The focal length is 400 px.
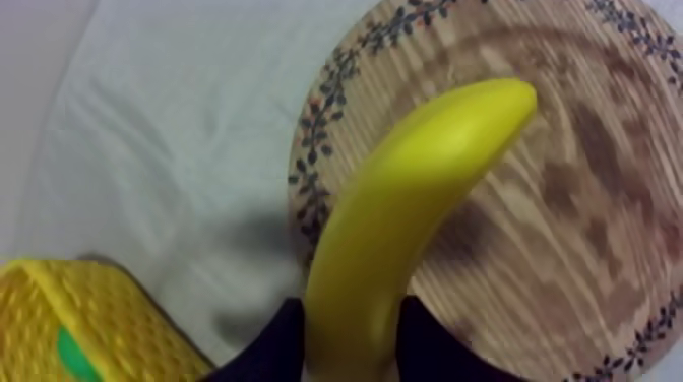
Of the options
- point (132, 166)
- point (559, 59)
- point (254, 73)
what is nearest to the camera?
point (559, 59)

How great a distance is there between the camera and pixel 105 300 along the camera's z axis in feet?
0.81

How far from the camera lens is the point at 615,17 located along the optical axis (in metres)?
0.20

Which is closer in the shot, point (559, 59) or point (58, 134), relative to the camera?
point (559, 59)

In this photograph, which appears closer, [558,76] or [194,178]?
[558,76]

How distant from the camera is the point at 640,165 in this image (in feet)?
0.69

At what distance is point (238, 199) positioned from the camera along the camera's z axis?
290 mm

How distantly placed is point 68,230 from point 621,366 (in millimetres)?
523

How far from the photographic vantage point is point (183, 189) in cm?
30.2

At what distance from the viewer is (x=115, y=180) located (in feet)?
1.05

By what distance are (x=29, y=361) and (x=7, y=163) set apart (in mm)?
267

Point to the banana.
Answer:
[407, 213]

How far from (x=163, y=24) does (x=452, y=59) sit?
24.5 cm

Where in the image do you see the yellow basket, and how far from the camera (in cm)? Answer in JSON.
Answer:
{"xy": [90, 324], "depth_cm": 21.1}

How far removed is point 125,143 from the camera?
0.32 meters

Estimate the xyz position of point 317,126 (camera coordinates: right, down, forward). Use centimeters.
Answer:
(-1.6, -4.6, 26.2)

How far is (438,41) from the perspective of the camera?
9.49 inches

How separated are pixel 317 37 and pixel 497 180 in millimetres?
159

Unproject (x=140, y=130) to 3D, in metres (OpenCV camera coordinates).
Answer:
(-0.175, -0.057, 0.310)
